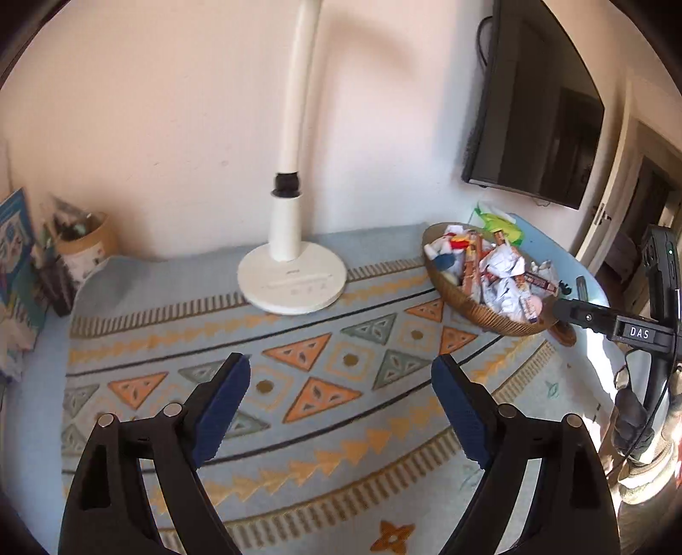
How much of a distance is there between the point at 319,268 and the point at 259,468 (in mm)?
280

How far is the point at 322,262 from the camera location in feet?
1.306

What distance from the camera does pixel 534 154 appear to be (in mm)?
446

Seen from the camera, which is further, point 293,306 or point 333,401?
point 293,306

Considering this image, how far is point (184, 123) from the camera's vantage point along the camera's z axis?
0.867ft

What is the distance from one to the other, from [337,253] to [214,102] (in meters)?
0.318

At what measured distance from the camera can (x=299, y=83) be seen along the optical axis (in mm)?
238

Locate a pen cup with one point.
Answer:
[85,248]

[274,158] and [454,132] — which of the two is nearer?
[274,158]

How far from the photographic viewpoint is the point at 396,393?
0.857ft

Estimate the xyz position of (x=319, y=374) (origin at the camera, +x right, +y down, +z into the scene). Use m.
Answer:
(-0.020, 0.096, 0.270)

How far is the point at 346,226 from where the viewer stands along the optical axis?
503mm

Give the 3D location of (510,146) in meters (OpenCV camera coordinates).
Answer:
(0.354, -0.285, 0.399)

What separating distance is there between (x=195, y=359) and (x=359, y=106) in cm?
43.3

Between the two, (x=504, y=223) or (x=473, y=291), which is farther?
(x=504, y=223)

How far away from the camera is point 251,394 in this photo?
23.8 centimetres

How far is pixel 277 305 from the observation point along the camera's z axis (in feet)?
1.048

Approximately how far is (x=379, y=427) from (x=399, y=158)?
0.448 m
